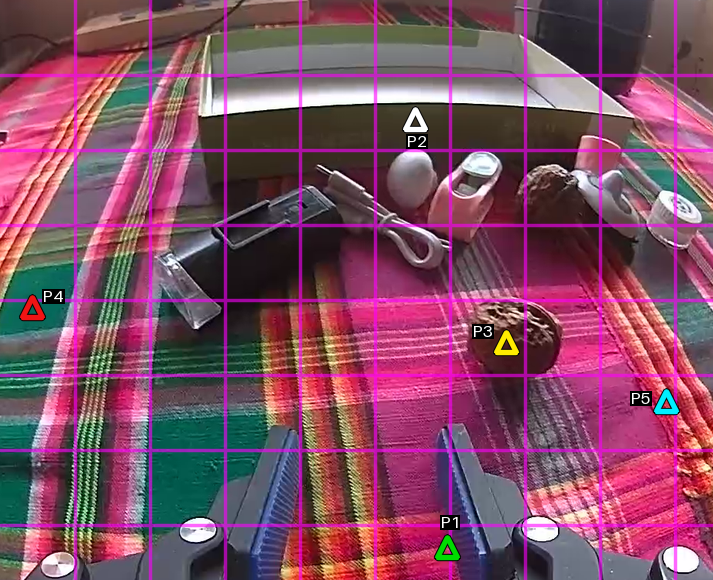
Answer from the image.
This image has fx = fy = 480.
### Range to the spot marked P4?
About 15.8 centimeters.

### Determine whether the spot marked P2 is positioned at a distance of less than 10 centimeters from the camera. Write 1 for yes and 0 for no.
0

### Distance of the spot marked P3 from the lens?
About 13.2 centimeters.

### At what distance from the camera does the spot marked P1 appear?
About 10.8 centimeters.

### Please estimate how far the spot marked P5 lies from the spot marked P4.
About 24.2 centimeters.

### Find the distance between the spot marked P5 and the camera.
About 14.1 centimeters.

